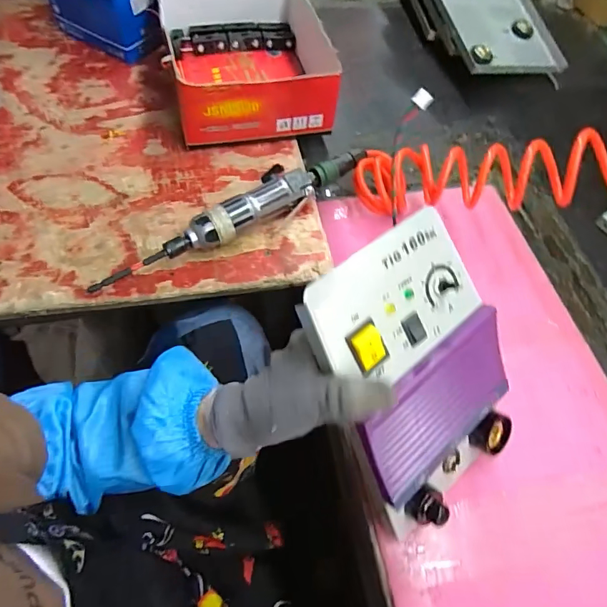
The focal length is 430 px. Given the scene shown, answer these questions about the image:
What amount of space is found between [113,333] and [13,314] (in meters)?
0.466

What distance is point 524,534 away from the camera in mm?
377

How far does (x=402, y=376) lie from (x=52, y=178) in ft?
1.557

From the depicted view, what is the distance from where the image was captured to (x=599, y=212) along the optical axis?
0.579 metres

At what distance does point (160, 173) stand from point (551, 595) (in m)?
0.581

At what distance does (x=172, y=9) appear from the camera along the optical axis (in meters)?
0.641

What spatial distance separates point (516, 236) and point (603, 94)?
16.04 inches

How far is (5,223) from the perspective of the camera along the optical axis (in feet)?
1.575

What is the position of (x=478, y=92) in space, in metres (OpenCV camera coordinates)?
(0.310, -0.374, 0.767)

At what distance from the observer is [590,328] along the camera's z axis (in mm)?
501

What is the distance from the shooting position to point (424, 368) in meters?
0.314

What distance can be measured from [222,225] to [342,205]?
0.167 metres

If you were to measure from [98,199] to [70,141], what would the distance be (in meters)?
0.115

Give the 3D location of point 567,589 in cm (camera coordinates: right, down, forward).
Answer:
(21.7, 23.5, 35.7)

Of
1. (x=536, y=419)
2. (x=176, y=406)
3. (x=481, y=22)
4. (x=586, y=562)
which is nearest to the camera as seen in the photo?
(x=176, y=406)

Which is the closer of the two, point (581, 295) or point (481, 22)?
point (581, 295)

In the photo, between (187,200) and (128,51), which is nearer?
(187,200)

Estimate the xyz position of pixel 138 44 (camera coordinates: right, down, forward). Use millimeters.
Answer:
(-243, -383, 640)

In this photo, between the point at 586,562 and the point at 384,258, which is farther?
the point at 586,562

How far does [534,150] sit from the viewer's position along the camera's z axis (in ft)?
1.433

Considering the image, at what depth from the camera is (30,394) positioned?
37.3cm

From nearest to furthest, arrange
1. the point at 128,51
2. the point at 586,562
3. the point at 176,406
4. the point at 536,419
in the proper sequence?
the point at 176,406 → the point at 586,562 → the point at 536,419 → the point at 128,51

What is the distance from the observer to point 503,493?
15.54 inches
